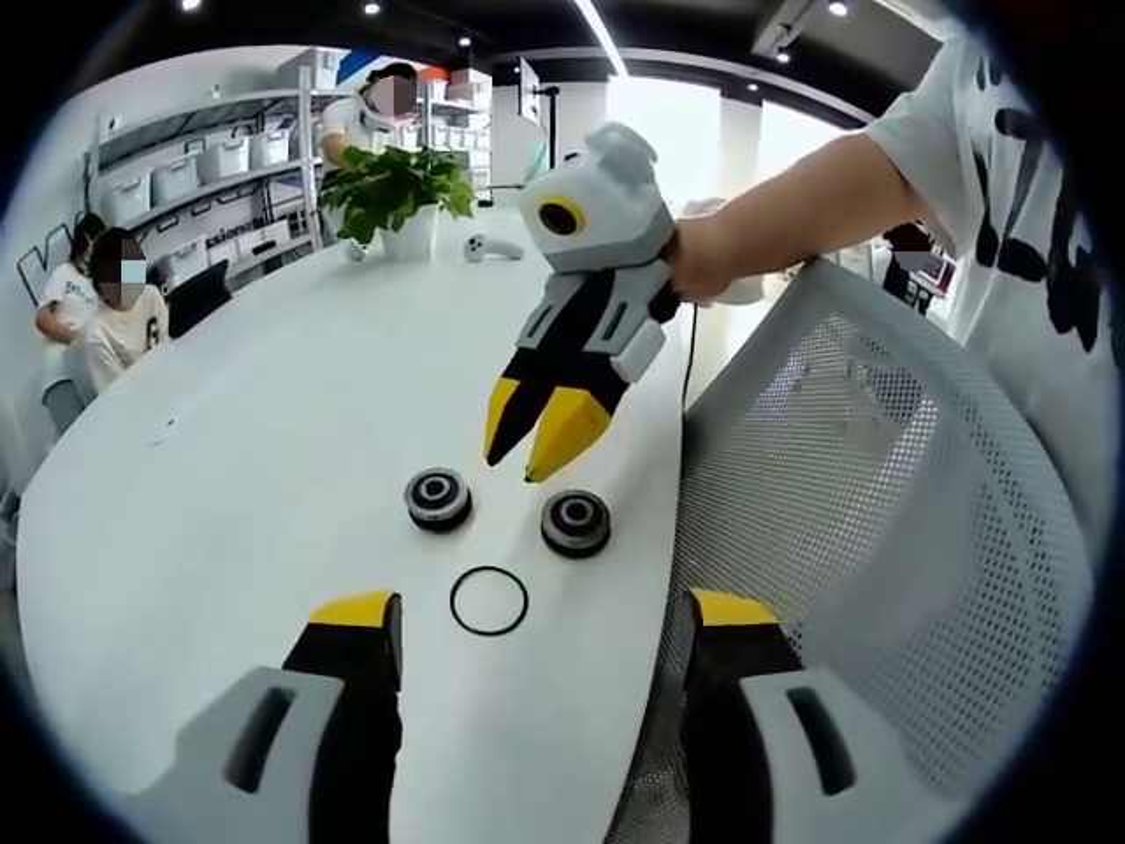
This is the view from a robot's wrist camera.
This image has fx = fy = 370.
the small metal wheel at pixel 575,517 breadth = 4.1 cm
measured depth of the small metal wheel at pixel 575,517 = 21.7 cm
